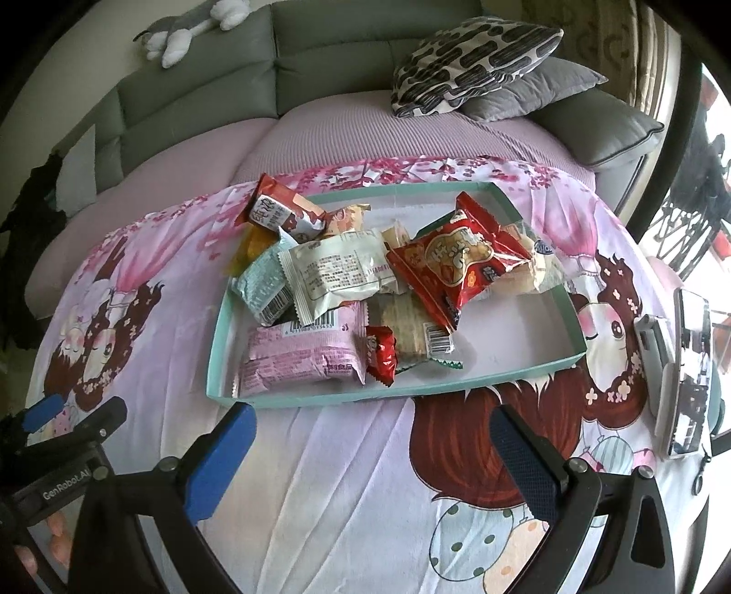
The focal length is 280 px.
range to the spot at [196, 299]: 27 cm
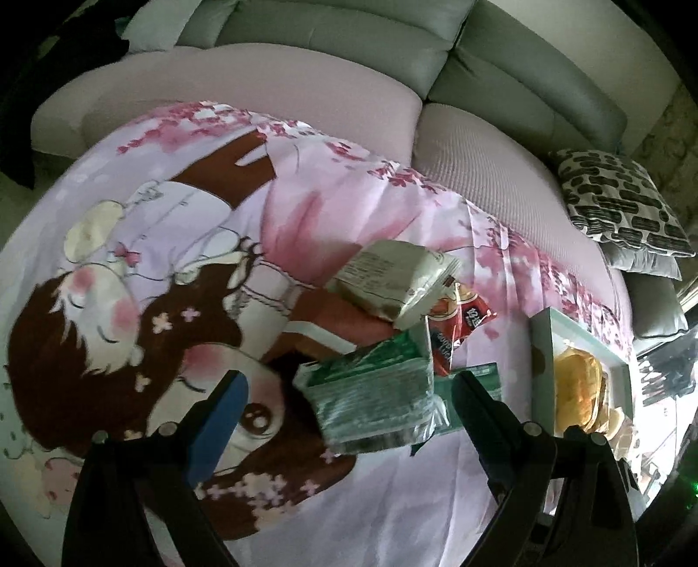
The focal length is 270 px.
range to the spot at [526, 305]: 25 cm
